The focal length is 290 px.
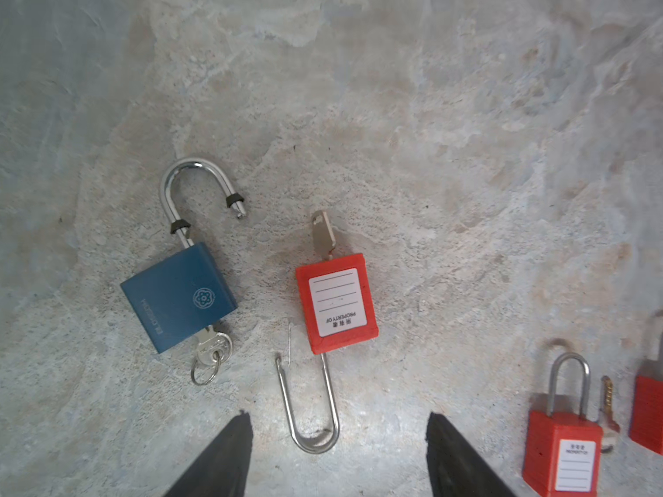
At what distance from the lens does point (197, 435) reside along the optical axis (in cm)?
16.4

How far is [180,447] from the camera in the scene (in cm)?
16.3

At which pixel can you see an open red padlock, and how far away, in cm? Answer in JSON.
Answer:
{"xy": [338, 303], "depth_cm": 15.8}

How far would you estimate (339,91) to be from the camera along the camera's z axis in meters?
0.185

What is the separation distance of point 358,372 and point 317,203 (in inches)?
3.96

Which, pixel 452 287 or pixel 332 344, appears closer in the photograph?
pixel 332 344

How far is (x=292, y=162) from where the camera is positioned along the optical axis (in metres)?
0.179

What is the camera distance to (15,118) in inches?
6.23

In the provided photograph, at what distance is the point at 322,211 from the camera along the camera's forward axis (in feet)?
0.537

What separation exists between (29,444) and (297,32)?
259mm

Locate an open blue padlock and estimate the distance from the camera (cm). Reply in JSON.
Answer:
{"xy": [180, 296], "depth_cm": 15.1}

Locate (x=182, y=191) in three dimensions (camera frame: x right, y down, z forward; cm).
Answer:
(-8.4, -2.9, 16.9)

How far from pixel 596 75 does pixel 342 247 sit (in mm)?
222

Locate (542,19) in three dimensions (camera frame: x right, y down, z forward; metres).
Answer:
(0.148, -0.150, 0.209)

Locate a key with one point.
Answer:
(322, 230)

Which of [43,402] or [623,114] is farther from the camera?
[623,114]

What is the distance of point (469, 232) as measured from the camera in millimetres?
194

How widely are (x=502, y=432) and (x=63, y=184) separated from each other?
0.988 ft

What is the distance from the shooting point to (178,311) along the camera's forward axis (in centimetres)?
15.1

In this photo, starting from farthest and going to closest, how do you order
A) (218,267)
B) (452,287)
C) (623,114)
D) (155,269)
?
(623,114)
(452,287)
(218,267)
(155,269)
